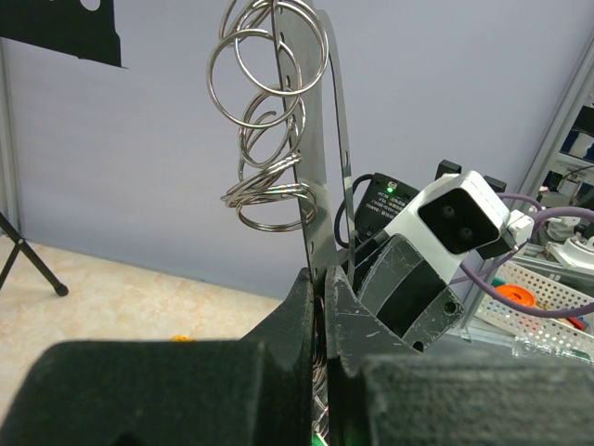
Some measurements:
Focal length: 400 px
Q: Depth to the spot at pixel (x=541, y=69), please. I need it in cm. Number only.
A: 66.4
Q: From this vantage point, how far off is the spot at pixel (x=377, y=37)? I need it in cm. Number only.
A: 67.5
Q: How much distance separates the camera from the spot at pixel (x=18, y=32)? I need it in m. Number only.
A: 0.450
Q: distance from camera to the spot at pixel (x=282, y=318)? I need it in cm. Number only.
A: 9.5
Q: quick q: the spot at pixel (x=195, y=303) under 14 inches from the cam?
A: no
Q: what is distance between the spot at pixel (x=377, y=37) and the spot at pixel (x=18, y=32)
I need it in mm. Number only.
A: 505
